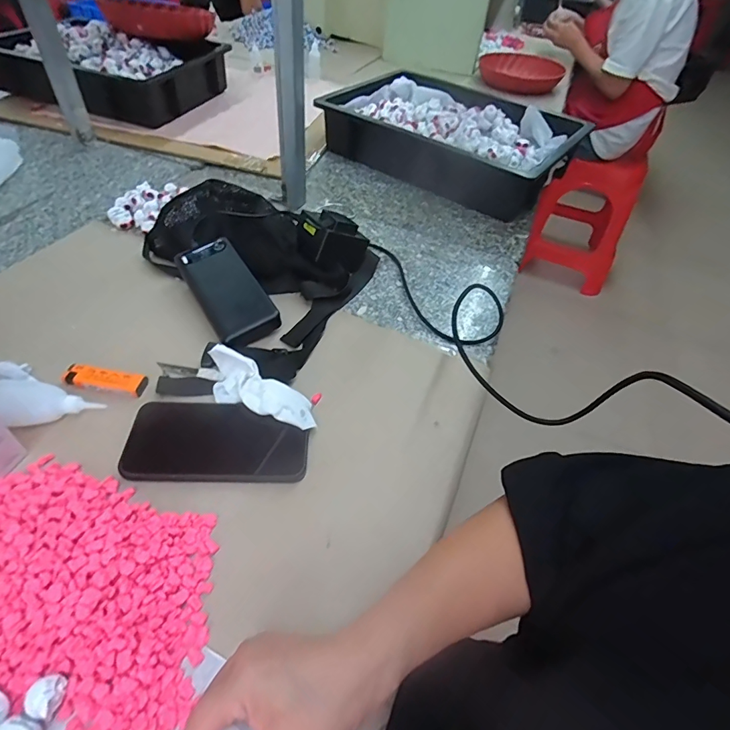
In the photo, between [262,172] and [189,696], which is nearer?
[189,696]

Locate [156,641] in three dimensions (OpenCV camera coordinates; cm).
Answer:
(-14.2, 18.8, 29.5)

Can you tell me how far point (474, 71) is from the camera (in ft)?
4.26

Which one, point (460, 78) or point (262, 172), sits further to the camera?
point (460, 78)

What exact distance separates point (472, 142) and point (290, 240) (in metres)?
0.46

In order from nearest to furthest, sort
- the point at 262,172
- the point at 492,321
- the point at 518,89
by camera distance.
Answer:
the point at 492,321 → the point at 262,172 → the point at 518,89

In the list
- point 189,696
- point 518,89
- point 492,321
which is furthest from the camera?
point 518,89

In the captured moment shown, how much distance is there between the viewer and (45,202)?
2.157ft

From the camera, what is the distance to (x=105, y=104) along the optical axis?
0.82 m

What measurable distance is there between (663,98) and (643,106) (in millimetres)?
58

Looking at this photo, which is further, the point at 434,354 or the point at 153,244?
the point at 153,244

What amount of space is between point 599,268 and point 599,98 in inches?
25.27

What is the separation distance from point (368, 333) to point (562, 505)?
0.27m

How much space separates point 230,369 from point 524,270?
168.5 centimetres

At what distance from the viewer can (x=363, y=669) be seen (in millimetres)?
256

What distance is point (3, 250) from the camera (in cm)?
57.0

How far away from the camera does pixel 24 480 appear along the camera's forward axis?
35.1 cm

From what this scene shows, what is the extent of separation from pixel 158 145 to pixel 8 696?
2.813 feet

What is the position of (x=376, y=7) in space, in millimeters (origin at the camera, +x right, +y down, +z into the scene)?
(37, -1234, 1440)

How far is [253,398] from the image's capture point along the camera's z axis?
16.54 inches

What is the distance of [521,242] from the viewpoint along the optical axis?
0.70m

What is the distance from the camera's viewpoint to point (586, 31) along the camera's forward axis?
4.658ft

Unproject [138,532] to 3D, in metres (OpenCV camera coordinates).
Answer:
(-0.175, 0.129, 0.331)
